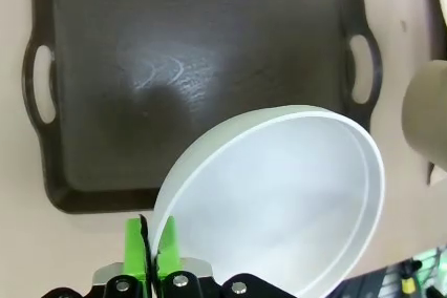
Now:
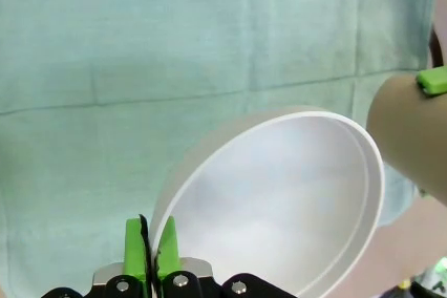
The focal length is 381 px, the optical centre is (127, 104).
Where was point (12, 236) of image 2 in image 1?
[35, 169]
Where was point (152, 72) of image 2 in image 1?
[129, 60]
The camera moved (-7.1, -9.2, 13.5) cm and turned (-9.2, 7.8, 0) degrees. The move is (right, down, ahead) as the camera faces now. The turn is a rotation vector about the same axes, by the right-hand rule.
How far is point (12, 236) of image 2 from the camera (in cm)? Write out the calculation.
Same point in image 1: (35, 169)
Lens distortion: too large to triangulate
Estimated depth: about 26.5 cm
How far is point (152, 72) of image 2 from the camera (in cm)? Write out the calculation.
Same point in image 1: (129, 60)
Lens distortion: small
Corrected for the turn = (129, 60) rotated by (9.2, -7.8, 0) degrees = (76, -4)
Disparity in x = 76 - 152 = -76 px
Pixels from centre = 76 - 127 = -51 px
Depth = (focal length * move right - pixels from centre * move ahead) / disparity = (381 * (-7.1) - (-51) * 13.5) / (-76) = (-2705.1 - (-688.5)) / (-76) = -2016.6 / (-76) = 26.5 cm
